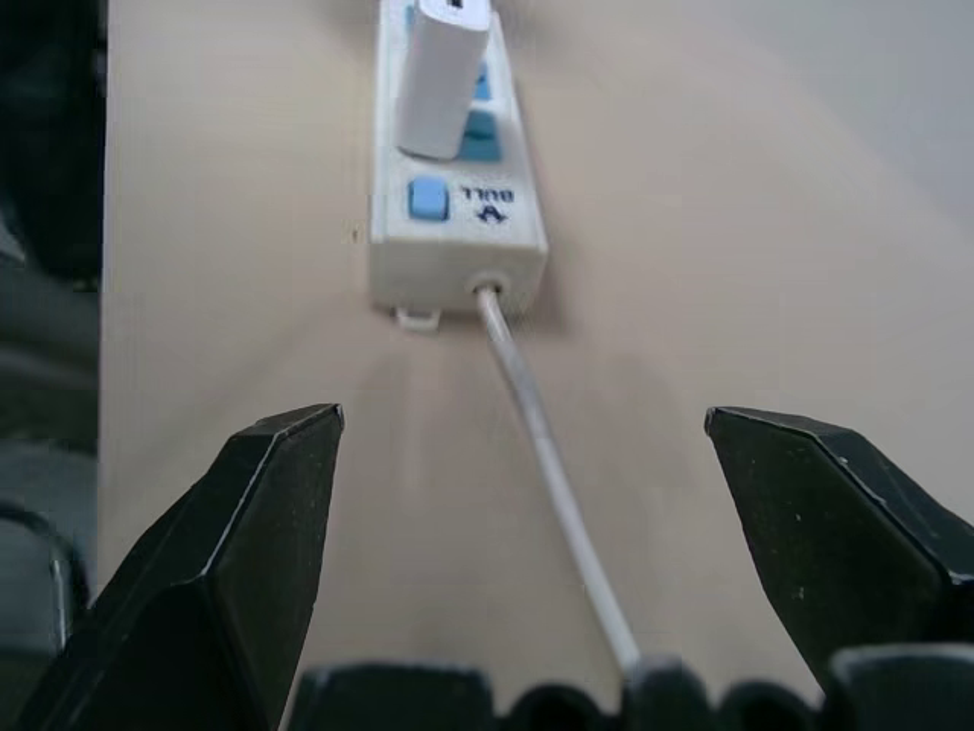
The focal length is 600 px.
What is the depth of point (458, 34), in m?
0.178
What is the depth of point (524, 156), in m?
0.223
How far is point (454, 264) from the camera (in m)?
0.198
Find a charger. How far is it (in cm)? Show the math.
Pixel: (446, 69)
Endpoints: (403, 69), (474, 82)
Span in pixels = √((474 − 403)² + (82 − 69)²) = 72 px
Real span ≈ 2.3 cm
Depth = focal length × real span / span in pixels = 600 × 2.3 / 72 = 19.2 cm
